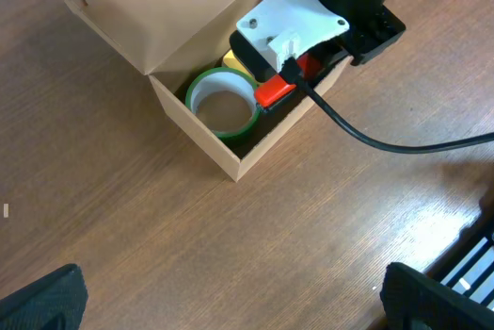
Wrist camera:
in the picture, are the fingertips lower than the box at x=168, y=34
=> yes
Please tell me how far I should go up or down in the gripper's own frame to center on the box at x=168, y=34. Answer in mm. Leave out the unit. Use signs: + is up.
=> 59
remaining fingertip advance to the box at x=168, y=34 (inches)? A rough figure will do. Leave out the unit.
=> 11
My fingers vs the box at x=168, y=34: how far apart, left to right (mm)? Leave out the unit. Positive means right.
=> -74
